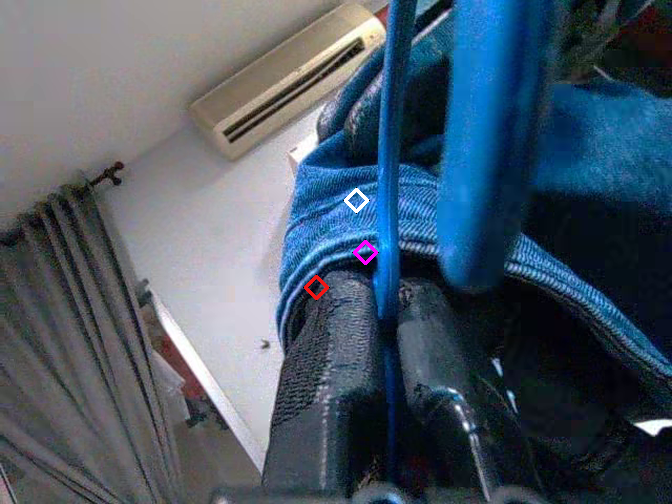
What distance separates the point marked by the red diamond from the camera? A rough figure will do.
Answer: 9 cm
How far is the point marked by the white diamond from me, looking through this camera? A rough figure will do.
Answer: 11 cm
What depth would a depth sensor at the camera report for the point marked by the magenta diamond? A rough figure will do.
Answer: 9 cm
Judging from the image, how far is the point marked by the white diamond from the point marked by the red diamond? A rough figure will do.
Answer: 3 cm
